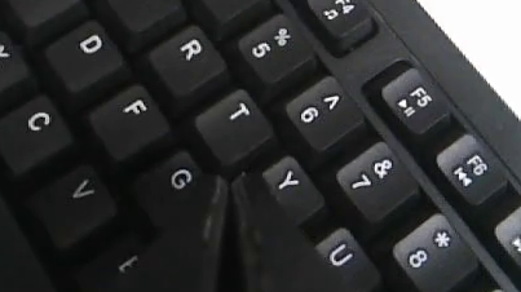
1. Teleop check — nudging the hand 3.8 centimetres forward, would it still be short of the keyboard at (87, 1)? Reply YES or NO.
YES
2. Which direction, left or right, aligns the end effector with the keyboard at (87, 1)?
Left
